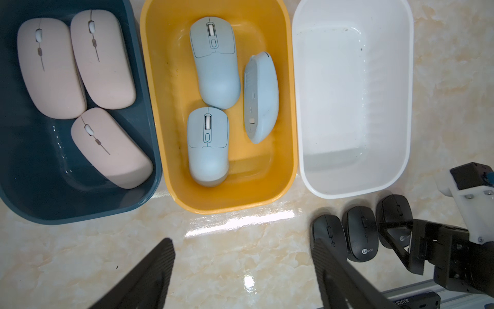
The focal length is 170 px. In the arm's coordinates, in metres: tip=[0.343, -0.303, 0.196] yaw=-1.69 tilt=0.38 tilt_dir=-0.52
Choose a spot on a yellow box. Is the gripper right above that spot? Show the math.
Yellow box: pixel (232, 206)
Spot straight below the gripper: (227, 174)
Offset right in the image: about 0.002 m
Offset up in the image: about -0.028 m
Image right, in the arm's axes = (cos(yaw), sin(yaw)) = (cos(-1.69), sin(-1.69)) = (-0.119, -0.993)
Image up, in the arm's axes = (-sin(yaw), cos(yaw)) = (0.993, -0.119)
Move = offset right * image right + offset up * image up = 0.002 * (-0.119, -0.993) + (-0.028) * (0.993, -0.119) = (-0.028, 0.001) m
Goal = tip + move = (0.343, -0.303) + (-0.028, 0.001) = (0.315, -0.302) m
Length of the move = sqrt((-0.028)^2 + 0.001^2) = 0.028 m
Lined up (within 0.02 m)? 0.028 >= 0.02, so no
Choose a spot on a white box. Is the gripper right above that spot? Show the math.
White box: pixel (350, 191)
Spot straight below the gripper: (227, 174)
Offset right in the image: about 0.166 m
Offset up in the image: about -0.018 m
Image right, in the arm's axes = (cos(yaw), sin(yaw)) = (cos(-1.69), sin(-1.69)) = (-0.119, -0.993)
Image up, in the arm's axes = (-sin(yaw), cos(yaw)) = (0.993, -0.119)
Move = offset right * image right + offset up * image up = 0.166 * (-0.119, -0.993) + (-0.018) * (0.993, -0.119) = (-0.038, -0.163) m
Goal = tip + move = (0.343, -0.303) + (-0.038, -0.163) = (0.305, -0.466) m
Length of the move = sqrt((-0.038)^2 + (-0.163)^2) = 0.167 m
Lined up (within 0.02 m)? 0.167 >= 0.02, so no
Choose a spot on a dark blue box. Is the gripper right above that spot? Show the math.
Dark blue box: pixel (80, 214)
Spot straight below the gripper: (227, 174)
Offset right in the image: about -0.169 m
Offset up in the image: about -0.026 m
Image right, in the arm's axes = (cos(yaw), sin(yaw)) = (cos(-1.69), sin(-1.69)) = (-0.119, -0.993)
Image up, in the arm's axes = (-sin(yaw), cos(yaw)) = (0.993, -0.119)
Move = offset right * image right + offset up * image up = -0.169 * (-0.119, -0.993) + (-0.026) * (0.993, -0.119) = (-0.006, 0.171) m
Goal = tip + move = (0.343, -0.303) + (-0.006, 0.171) = (0.337, -0.132) m
Length of the move = sqrt((-0.006)^2 + 0.171^2) = 0.171 m
Lined up (within 0.02 m)? 0.171 >= 0.02, so no
